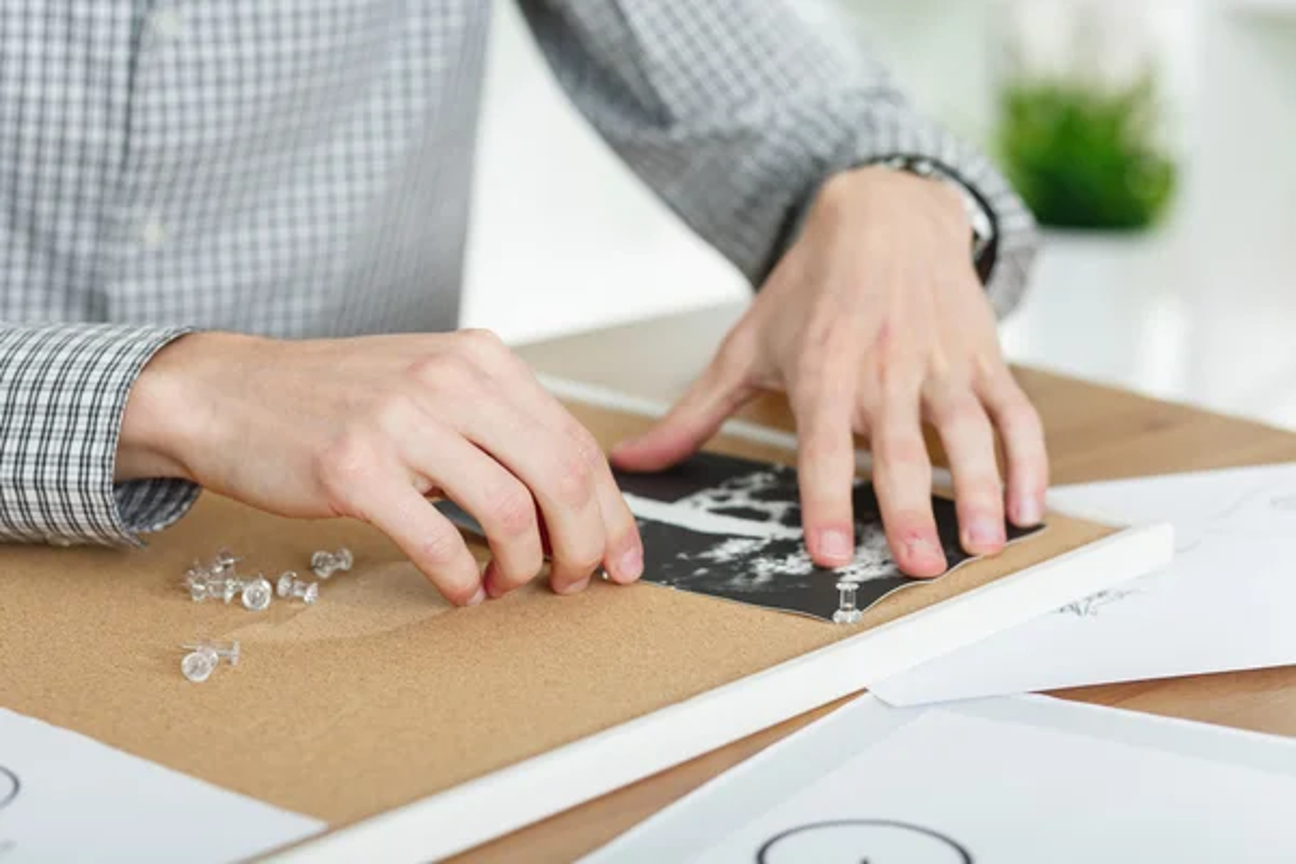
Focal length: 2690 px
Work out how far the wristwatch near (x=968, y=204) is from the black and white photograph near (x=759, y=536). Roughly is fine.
22 centimeters
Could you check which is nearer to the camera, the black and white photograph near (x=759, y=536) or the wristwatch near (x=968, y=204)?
the black and white photograph
